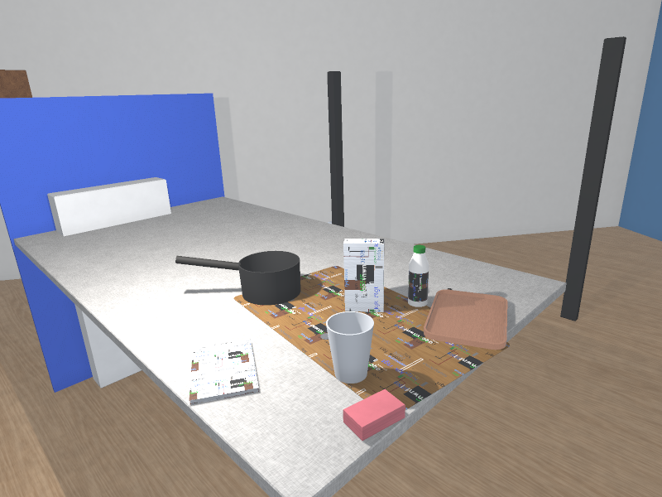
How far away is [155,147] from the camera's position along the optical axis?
216.7 centimetres

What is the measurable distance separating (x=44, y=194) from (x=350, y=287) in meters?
1.534

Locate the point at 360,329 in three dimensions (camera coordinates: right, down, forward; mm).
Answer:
(59, 161, 876)

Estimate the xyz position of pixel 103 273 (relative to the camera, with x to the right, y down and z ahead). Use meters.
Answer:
(-0.744, 0.082, 1.428)

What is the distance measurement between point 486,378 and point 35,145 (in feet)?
7.361

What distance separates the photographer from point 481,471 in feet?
5.157

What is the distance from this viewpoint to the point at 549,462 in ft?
5.250

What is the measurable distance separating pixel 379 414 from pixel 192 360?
42.3 cm

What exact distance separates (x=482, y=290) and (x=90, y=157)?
176.4 centimetres

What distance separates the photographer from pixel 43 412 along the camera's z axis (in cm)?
195.3

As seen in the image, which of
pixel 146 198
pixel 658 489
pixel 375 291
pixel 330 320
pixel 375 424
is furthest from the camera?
pixel 146 198

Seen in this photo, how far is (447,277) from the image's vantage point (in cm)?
131.2

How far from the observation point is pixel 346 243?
1.063m

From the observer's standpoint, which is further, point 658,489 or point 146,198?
point 146,198

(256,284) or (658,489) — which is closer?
(256,284)

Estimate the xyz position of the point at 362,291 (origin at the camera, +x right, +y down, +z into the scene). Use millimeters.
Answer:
(80, 109, 1100)

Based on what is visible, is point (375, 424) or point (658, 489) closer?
point (375, 424)

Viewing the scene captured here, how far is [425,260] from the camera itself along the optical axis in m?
1.104

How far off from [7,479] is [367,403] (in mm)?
1627

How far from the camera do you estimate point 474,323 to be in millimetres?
1039

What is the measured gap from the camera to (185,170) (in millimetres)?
2304

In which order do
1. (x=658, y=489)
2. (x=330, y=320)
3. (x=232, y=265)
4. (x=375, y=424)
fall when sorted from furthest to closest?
(x=658, y=489), (x=232, y=265), (x=330, y=320), (x=375, y=424)

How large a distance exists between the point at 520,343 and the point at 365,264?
65.19 inches
